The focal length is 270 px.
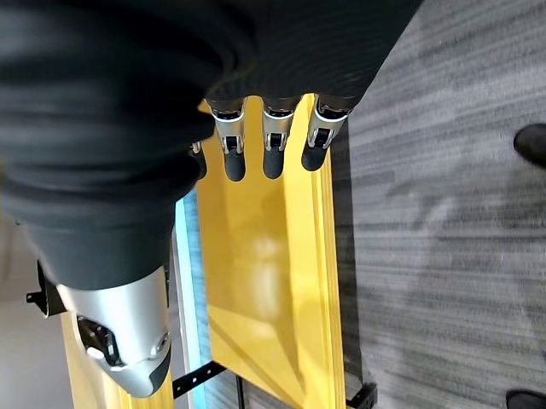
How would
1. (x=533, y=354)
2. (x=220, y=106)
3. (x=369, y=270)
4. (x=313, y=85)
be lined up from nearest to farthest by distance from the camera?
(x=313, y=85) → (x=220, y=106) → (x=533, y=354) → (x=369, y=270)

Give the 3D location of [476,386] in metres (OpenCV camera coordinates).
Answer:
(0.443, 0.347, 0.545)

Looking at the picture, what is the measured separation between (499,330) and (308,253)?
1.276 ft

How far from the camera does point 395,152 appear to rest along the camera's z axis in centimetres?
61.5

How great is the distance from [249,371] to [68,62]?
86.0 centimetres

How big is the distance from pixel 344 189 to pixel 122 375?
699mm

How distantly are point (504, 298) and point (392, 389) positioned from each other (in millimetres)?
348

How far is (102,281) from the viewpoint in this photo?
2.58 inches

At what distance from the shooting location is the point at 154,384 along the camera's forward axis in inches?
3.26

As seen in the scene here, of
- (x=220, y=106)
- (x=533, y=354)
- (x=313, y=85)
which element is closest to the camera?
(x=313, y=85)

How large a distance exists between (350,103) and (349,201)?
2.050ft

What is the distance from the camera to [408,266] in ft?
2.030

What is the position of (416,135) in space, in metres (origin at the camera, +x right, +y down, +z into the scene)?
(0.338, -0.176, 0.582)

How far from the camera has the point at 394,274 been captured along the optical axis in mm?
641

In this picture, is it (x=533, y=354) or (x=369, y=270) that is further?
(x=369, y=270)

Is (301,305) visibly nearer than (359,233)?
Yes

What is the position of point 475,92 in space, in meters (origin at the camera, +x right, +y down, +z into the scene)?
(0.407, -0.236, 0.506)

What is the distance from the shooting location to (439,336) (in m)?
0.586

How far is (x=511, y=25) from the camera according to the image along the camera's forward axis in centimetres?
45.8

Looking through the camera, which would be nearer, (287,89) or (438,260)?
(287,89)

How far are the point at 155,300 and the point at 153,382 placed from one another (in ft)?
0.089

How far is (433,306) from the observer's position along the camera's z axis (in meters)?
0.589

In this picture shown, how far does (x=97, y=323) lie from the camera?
0.070 meters
